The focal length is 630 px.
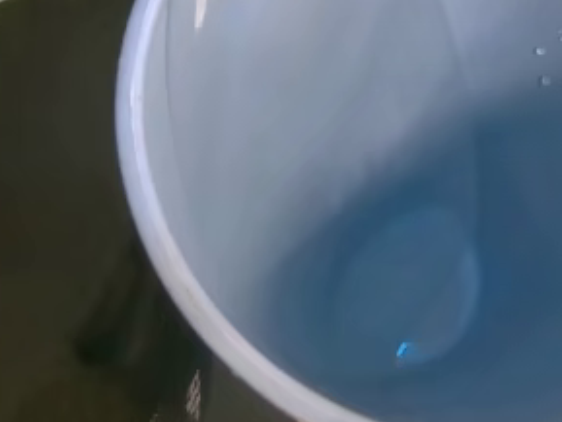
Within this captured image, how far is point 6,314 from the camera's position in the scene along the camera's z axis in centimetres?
25.9

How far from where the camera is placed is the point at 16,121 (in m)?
0.231

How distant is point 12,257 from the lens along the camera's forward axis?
251mm

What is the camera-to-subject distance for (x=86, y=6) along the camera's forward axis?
0.231 m

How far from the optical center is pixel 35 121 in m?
0.236

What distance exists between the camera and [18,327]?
26.6 centimetres

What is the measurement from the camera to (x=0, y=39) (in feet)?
0.708

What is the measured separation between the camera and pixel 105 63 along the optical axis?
245 millimetres

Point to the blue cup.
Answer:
[533, 94]

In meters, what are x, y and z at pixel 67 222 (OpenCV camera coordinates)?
(-0.082, 0.004, 0.262)
